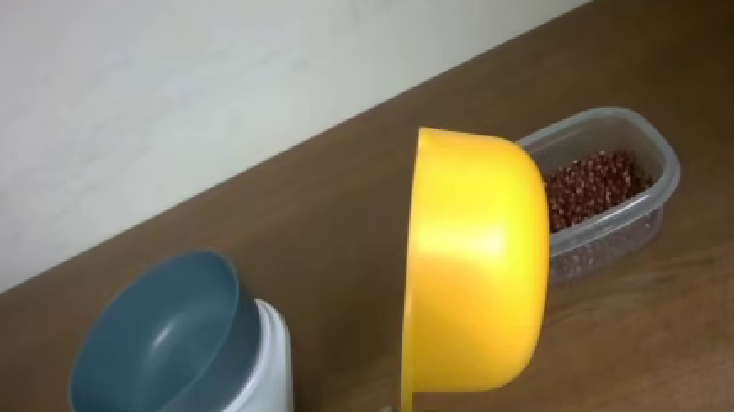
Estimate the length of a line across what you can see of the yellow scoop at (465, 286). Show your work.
Physical size ~ 2.7 cm
Opposite edges: (405, 282), (545, 292)
Apparent size = sqrt((545 - 405)**2 + (292 - 282)**2) = 140 px
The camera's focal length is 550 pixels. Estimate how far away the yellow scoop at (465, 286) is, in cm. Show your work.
Depth = focal length * physical size / apparent size = 550 * 2.7 / 140 = 10.6 cm
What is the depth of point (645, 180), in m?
0.433
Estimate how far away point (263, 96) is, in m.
0.702
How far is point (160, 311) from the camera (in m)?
0.522
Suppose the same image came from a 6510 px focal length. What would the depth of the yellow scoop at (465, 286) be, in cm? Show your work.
Depth = focal length * physical size / apparent size = 6510 * 2.7 / 140 = 125.5 cm
